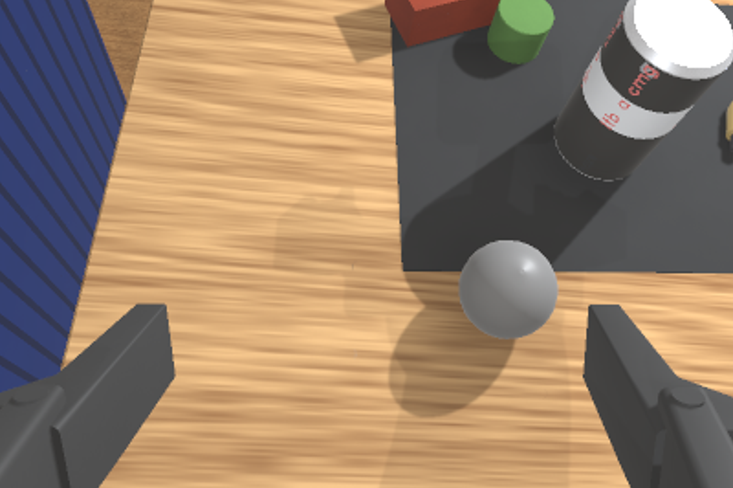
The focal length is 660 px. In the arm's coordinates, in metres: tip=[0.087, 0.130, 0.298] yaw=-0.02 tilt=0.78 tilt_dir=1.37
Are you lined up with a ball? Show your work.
Ball: pixel (508, 288)
Going straight down, the gripper lands at: (328, 466)
Offset right in the picture ≈ 0.089 m
Offset up in the picture ≈ 0.086 m
Picture right, in the arm's axes = (cos(yaw), sin(yaw)) = (cos(-0.02), sin(-0.02)) = (1.000, -0.020)
Picture up, in the arm's axes = (-sin(yaw), cos(yaw)) = (0.020, 1.000)
Move = offset right × picture right + offset up × picture up = 0.089 × (1.000, -0.020) + 0.086 × (0.020, 1.000) = (0.091, 0.084) m
Target = tip + move = (0.087, 0.130) + (0.091, 0.084) = (0.178, 0.214) m
Length of the move = √(0.091² + 0.084²) = 0.124 m
Lined up (within 0.02 m)? 0.124 ≥ 0.02, so no
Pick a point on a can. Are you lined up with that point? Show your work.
Can: pixel (644, 81)
Going straight down, the gripper lands at: (328, 466)
Offset right in the picture ≈ 0.158 m
Offset up in the picture ≈ 0.194 m
Picture right, in the arm's axes = (cos(yaw), sin(yaw)) = (cos(-0.02), sin(-0.02)) = (1.000, -0.020)
Picture up, in the arm's axes = (-sin(yaw), cos(yaw)) = (0.020, 1.000)
Move = offset right × picture right + offset up × picture up = 0.158 × (1.000, -0.020) + 0.194 × (0.020, 1.000) = (0.162, 0.191) m
Target = tip + move = (0.087, 0.130) + (0.162, 0.191) = (0.249, 0.321) m
Length of the move = √(0.162² + 0.191²) = 0.250 m
Lined up (within 0.02 m)? 0.250 ≥ 0.02, so no
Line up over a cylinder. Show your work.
Cylinder: pixel (519, 26)
Going straight down, the gripper lands at: (328, 466)
Offset right in the picture ≈ 0.115 m
Offset up in the picture ≈ 0.290 m
Picture right, in the arm's axes = (cos(yaw), sin(yaw)) = (cos(-0.02), sin(-0.02)) = (1.000, -0.020)
Picture up, in the arm's axes = (-sin(yaw), cos(yaw)) = (0.020, 1.000)
Move = offset right × picture right + offset up × picture up = 0.115 × (1.000, -0.020) + 0.290 × (0.020, 1.000) = (0.121, 0.288) m
Target = tip + move = (0.087, 0.130) + (0.121, 0.288) = (0.208, 0.418) m
Length of the move = √(0.121² + 0.288²) = 0.312 m
Lined up to begin with (within 0.02 m)? 0.312 ≥ 0.02, so no
